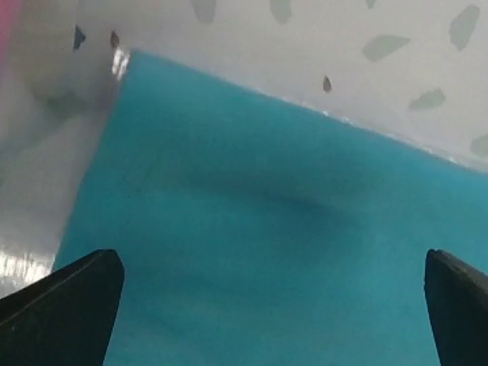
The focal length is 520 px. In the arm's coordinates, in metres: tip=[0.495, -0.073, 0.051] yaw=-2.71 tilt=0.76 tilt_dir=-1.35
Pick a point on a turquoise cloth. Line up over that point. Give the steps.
Turquoise cloth: at (271, 227)
Going straight down, the gripper lands at: (253, 233)
Error right in the image ≈ 0.006 m
Error up in the image ≈ 0.002 m
Image right, in the arm's axes = (cos(yaw), sin(yaw)) = (cos(-2.71), sin(-2.71)) = (-0.908, -0.418)
Image up, in the arm's axes = (-sin(yaw), cos(yaw)) = (0.418, -0.908)
Move = error right × image right + error up × image up = 0.006 × (-0.908, -0.418) + 0.002 × (0.418, -0.908) = (-0.005, -0.004) m
New position = tip + move = (0.495, -0.073) + (-0.005, -0.004) = (0.490, -0.077) m
Length of the move = √((-0.005)² + (-0.004)²) = 0.006 m
Already lined up (within 0.02 m)? 0.006 < 0.02, so yes
